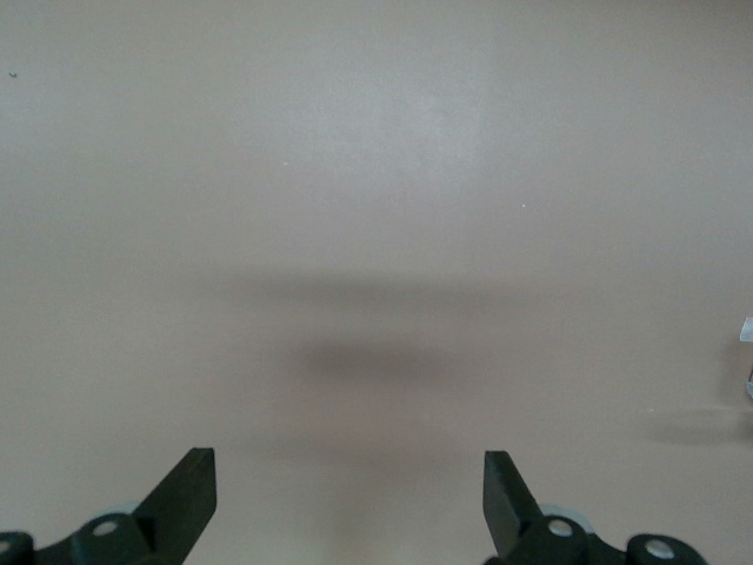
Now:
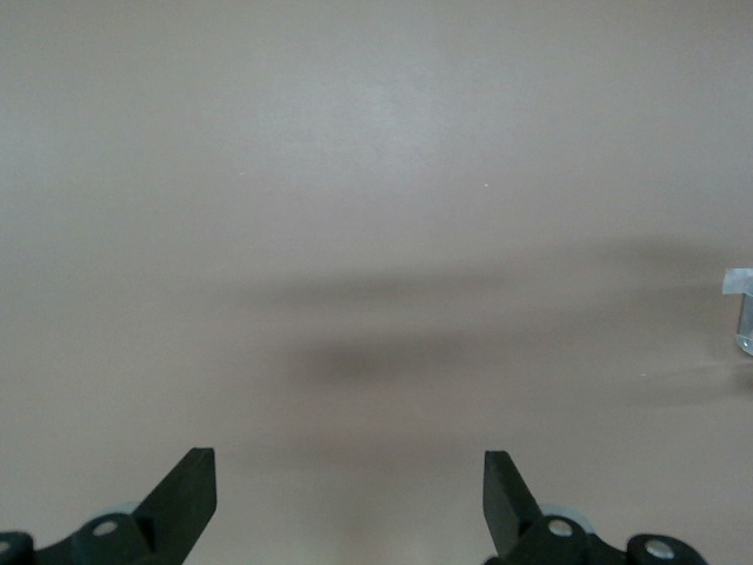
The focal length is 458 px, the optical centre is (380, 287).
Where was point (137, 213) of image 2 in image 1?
[176, 190]
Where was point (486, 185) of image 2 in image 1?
[523, 205]
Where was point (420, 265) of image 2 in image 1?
[448, 276]
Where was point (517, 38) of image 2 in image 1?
[572, 66]
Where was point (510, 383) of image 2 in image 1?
[520, 402]
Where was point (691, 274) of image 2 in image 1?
[711, 317]
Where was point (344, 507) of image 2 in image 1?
[340, 505]
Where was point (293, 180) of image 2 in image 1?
[335, 177]
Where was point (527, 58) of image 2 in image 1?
[580, 87]
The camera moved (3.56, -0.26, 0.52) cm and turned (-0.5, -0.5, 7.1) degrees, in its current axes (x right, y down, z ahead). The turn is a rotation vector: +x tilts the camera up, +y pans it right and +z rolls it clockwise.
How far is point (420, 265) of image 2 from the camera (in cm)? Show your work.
Same point in image 1: (448, 276)
Lens distortion: small
With the camera's turn undone = (448, 276) rotated by (0.5, 0.5, -7.1) degrees = (450, 263)
Parallax in x = 450 − 420 = 30 px
Pixels from centre = 450 − 380 = 70 px
Depth = (focal length × move right − pixels from centre × move ahead) / parallax = (458 × 3.56 − 70 × 0.52) / 30 = (1630.48 − 36.4) / 30 = 1594.08 / 30 = 53.1 cm
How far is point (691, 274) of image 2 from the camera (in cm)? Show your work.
Same point in image 1: (711, 317)
Lens distortion: small
With the camera's turn undone = (711, 317) rotated by (0.5, 0.5, -7.1) degrees = (718, 272)
Parallax in x = 718 − 691 = 27 px
Pixels from centre = 718 − 380 = 338 px
Depth = (focal length × move right − pixels from centre × move ahead) / parallax = (458 × 3.56 − 338 × 0.52) / 27 = (1630.48 − 175.76) / 27 = 1454.72 / 27 = 53.9 cm
